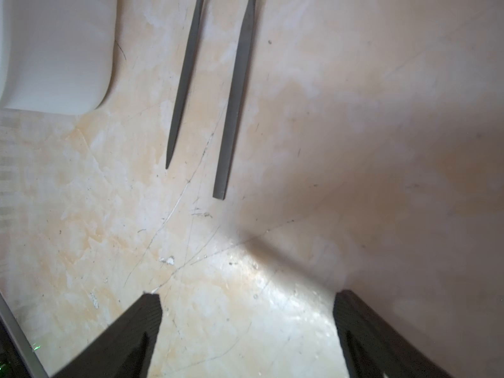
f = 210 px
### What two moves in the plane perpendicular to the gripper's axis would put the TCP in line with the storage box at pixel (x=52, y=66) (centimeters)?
11.9 cm to the left and 9.2 cm up

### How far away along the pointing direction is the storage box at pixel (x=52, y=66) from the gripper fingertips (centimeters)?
8.5 cm

